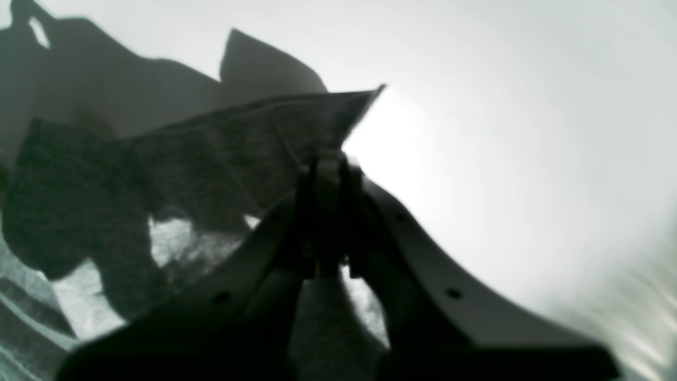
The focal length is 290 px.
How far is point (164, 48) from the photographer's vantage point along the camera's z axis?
156mm

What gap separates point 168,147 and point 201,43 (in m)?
0.072

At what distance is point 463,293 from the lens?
0.058 meters

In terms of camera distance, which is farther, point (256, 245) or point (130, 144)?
point (130, 144)

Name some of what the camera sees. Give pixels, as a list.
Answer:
- shirt [222,143]

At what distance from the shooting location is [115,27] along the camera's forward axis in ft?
0.508

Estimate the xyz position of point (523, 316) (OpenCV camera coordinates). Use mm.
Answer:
(34, 23, 53)

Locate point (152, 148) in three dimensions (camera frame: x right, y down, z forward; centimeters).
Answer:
(-8.1, -1.8, 12.4)

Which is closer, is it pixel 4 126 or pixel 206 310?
pixel 206 310

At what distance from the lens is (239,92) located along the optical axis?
6.30 inches

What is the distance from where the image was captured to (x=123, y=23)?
155 millimetres

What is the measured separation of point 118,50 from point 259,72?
0.075 m

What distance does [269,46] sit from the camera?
0.537 ft

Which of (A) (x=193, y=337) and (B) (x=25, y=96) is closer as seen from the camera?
(A) (x=193, y=337)

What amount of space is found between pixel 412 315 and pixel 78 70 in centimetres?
20.1

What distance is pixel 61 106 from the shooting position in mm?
151

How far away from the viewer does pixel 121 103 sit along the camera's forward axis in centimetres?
15.3
